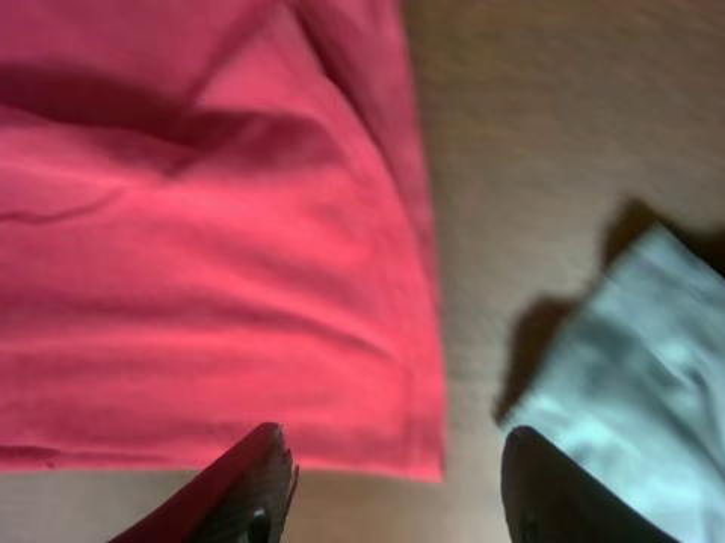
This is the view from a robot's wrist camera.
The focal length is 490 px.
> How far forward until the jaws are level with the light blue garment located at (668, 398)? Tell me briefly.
About 2 in along the axis.
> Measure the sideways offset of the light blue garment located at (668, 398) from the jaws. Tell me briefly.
About 4 in right.
